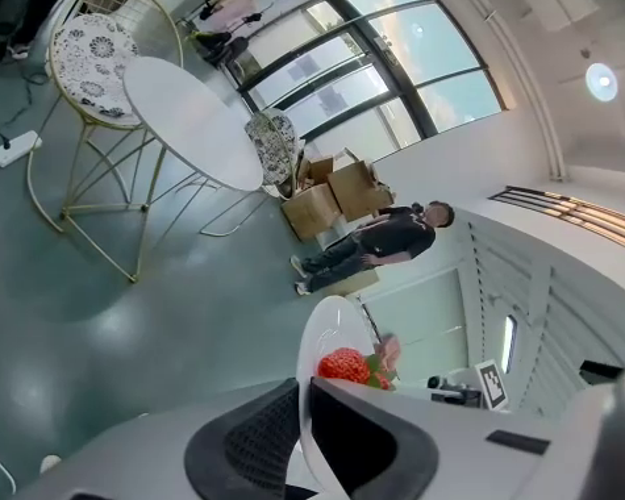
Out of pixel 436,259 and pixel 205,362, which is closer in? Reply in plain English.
Pixel 205,362, I think.
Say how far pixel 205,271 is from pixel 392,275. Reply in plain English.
Approximately 3.65 metres.
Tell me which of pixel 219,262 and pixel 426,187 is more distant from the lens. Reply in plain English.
Pixel 426,187 is deeper.
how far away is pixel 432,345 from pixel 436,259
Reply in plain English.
Straight line: 2.29 metres.
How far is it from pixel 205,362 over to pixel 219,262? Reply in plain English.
Looks like 0.63 metres.
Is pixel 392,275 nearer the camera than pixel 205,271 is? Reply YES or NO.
NO
